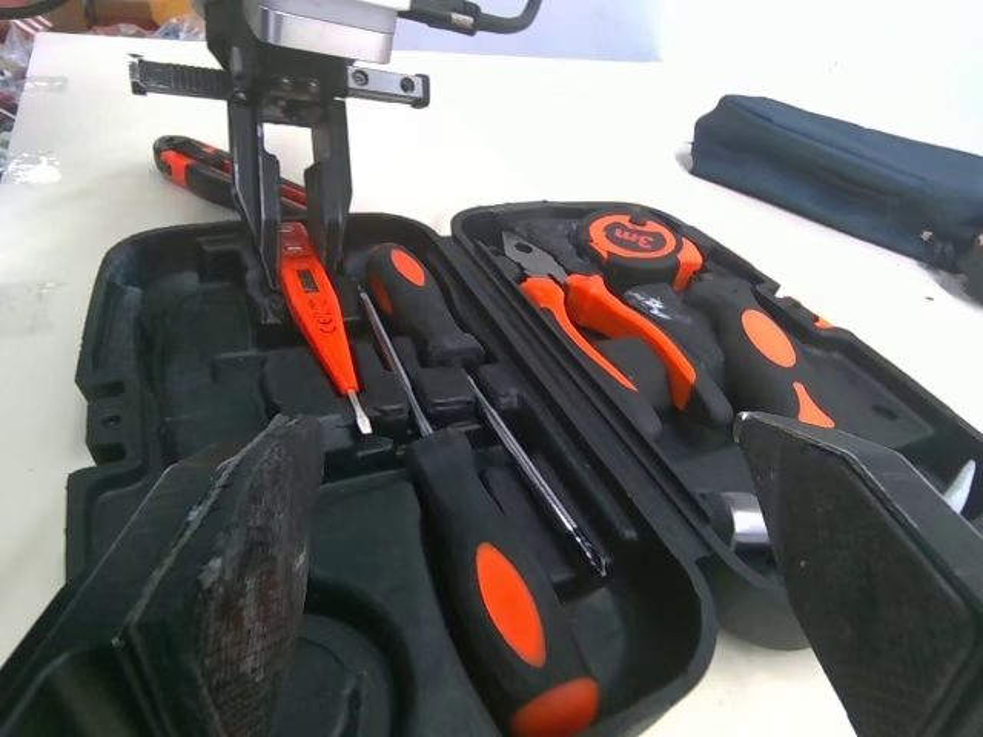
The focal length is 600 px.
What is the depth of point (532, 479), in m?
0.190
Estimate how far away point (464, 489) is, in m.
0.177
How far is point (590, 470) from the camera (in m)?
0.190
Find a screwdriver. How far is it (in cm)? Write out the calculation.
Location: (312, 300)
Endpoints: (306, 338), (342, 321)
Size in pixels = sqrt((342 - 306)**2 + (338 - 321)**2) = 40 px
Physical size ~ 1.5 cm
Distance from the camera = focal length * physical size / size in pixels = 600 * 1.5 / 40 = 22.5 cm
